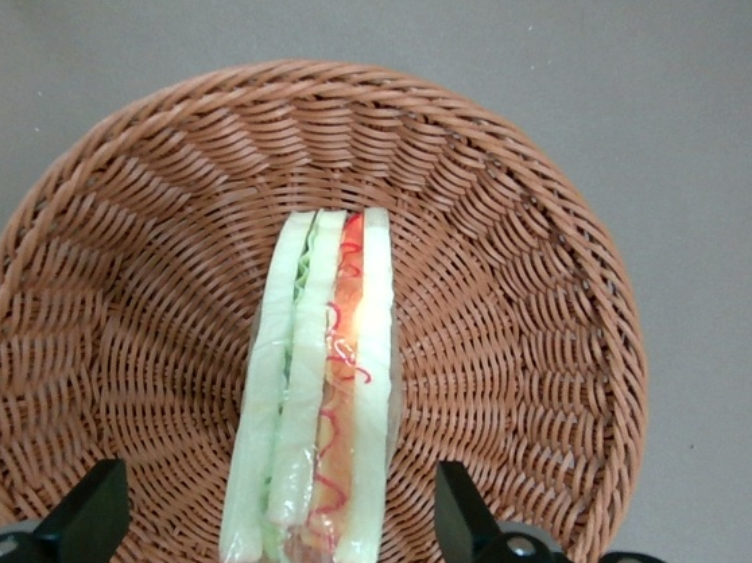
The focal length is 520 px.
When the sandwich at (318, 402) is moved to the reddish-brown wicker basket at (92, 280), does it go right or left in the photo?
Left.
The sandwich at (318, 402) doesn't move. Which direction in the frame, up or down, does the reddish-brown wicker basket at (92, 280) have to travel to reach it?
Down.
